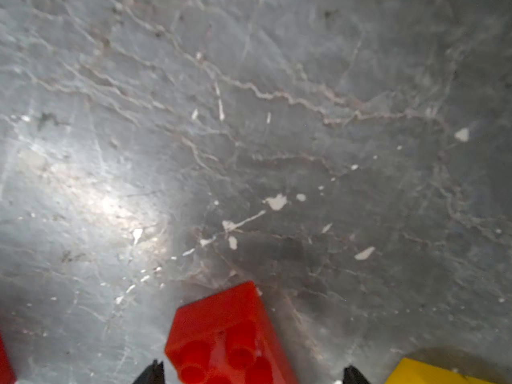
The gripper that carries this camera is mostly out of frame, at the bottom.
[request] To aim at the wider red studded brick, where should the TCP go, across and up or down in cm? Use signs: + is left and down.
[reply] (0.6, -0.7)
